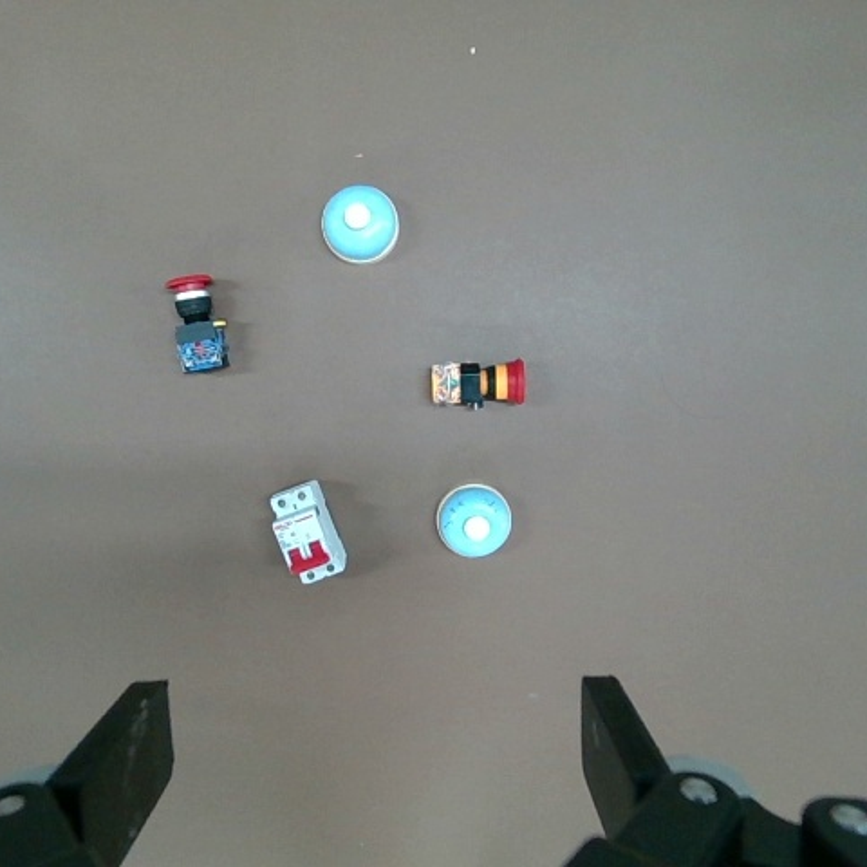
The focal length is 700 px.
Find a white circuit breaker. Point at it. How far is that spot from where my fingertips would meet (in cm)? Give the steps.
Where the fingertips would meet: pixel (375, 690), depth ~ 16.4 cm
White circuit breaker: pixel (311, 546), depth ~ 54.8 cm
Forward = object depth - fingertip depth = 54.8 - 16.4 = 38.4 cm
Right of the fingertips ~ -7.5 cm
Down from the fingertips ~ 2.7 cm
Straight-line distance = sqrt(forward**2 + right**2 + down**2) = sqrt(38.4**2 + (-7.5)**2 + 2.7**2) = 39.2 cm
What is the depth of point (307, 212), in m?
0.59
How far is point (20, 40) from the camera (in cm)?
57.8
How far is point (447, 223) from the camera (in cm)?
59.0
